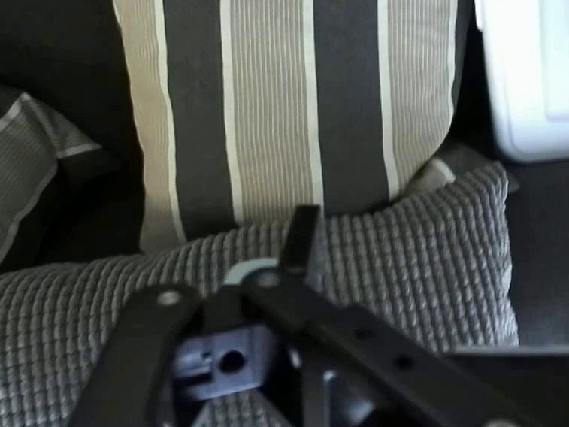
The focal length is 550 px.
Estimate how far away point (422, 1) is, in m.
0.586
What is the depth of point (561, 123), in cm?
65.4
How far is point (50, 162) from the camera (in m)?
0.782
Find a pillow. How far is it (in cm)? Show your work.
Position in the image: (292, 19)
Endpoints: (131, 90), (465, 28)
Size in the image = √((465 − 131)² + (90 − 28)²) = 340 px
Physical size ≈ 37.8 cm
Distance from the camera = focal length × physical size / size in the image = 550 × 37.8 / 340 = 61.1 cm
